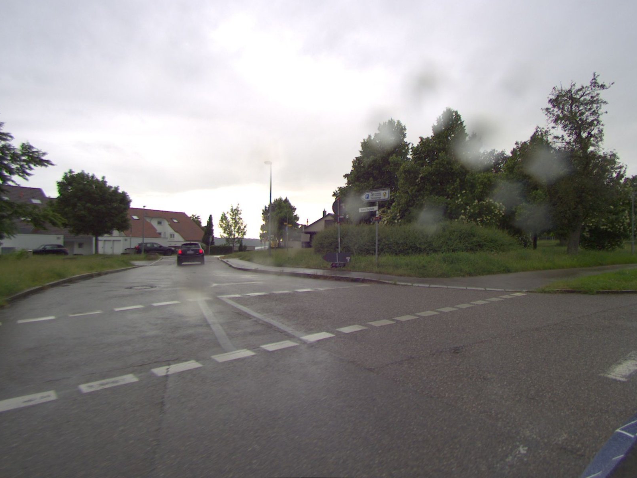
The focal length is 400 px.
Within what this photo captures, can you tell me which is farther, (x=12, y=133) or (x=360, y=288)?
(x=12, y=133)

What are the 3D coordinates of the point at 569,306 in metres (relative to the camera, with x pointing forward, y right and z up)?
(8.43, 5.28, -1.37)

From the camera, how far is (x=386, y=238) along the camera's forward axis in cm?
1825

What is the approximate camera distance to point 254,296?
27.8ft

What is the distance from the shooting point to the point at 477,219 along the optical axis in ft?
74.5

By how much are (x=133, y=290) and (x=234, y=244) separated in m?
66.3

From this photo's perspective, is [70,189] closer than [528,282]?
No

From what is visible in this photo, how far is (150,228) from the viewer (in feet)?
239

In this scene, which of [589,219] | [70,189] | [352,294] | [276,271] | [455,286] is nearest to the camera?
[352,294]

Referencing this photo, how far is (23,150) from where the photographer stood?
18.0 meters

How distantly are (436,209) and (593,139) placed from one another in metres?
8.31

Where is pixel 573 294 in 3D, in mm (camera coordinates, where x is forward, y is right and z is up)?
(10293, 6565, -1359)

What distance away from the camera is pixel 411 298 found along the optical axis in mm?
8852

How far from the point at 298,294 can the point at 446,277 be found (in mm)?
6362

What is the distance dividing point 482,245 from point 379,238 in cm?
478

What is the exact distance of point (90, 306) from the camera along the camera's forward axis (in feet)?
23.4

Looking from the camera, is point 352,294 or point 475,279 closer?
point 352,294

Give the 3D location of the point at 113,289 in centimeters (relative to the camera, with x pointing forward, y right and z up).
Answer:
(900, -469, -112)

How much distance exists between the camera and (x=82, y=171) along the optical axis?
35.1 m

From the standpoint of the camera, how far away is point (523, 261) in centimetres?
1625

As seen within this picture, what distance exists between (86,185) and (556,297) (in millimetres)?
35615

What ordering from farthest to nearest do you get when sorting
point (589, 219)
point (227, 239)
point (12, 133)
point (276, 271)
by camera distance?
1. point (227, 239)
2. point (589, 219)
3. point (12, 133)
4. point (276, 271)

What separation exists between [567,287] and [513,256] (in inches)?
292
